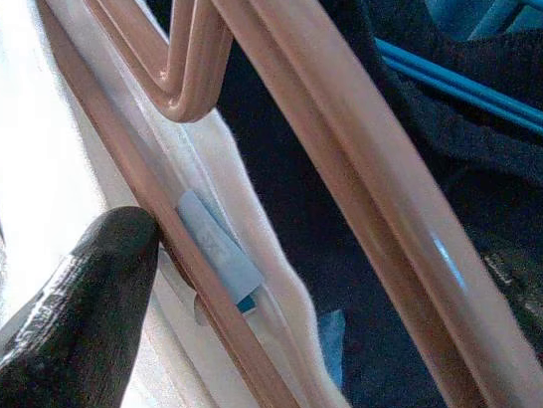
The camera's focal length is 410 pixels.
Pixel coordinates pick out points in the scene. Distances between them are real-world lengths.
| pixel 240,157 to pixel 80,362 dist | 60 mm |
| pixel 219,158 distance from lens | 103 mm |
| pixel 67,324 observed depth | 59 mm |
